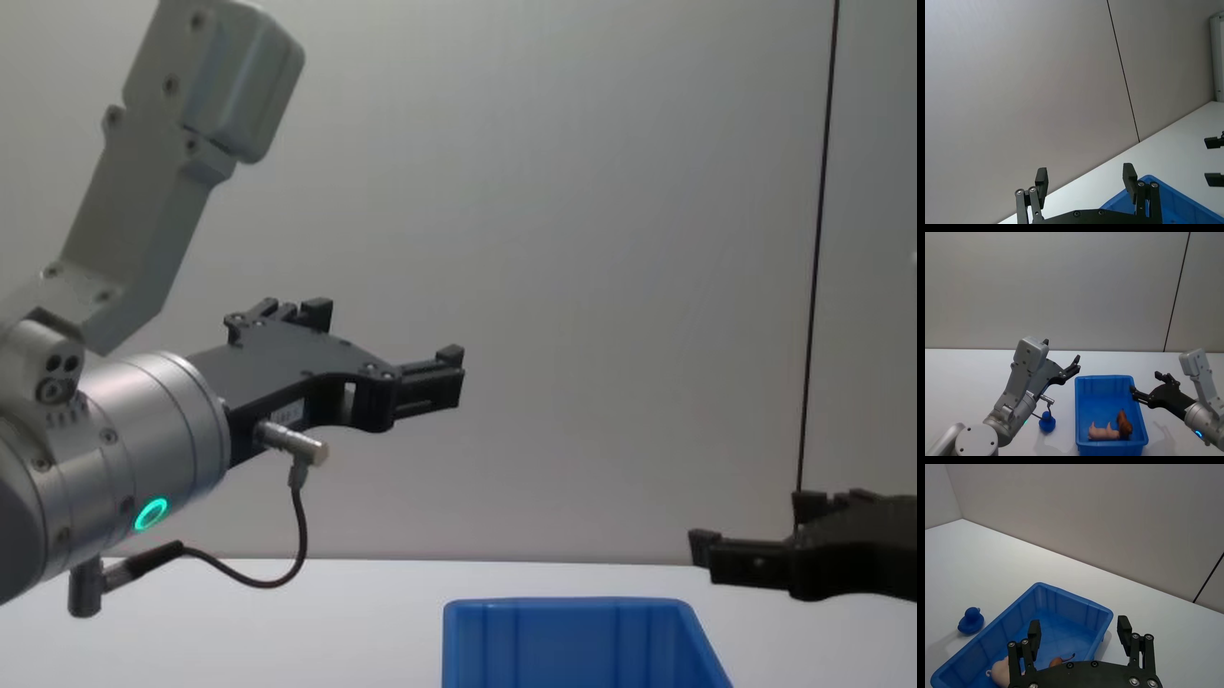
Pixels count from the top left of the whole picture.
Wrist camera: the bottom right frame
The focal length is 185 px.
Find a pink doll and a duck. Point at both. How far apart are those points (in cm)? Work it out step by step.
Pink doll: pixel (1000, 671), depth ≈ 28.9 cm
Duck: pixel (969, 620), depth ≈ 36.4 cm
Gap in the image plane ≈ 11.0 cm
Depth gap = 36.4 − 28.9 = 7.5 cm
Distance = √(gap in the image plane² + depth gap²) = √(11.0² + 7.5²) = 13.3 cm
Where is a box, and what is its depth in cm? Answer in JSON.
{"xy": [1066, 604], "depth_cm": 38.8}
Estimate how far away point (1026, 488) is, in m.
0.57
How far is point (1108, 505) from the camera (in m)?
0.46
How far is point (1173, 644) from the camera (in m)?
0.37
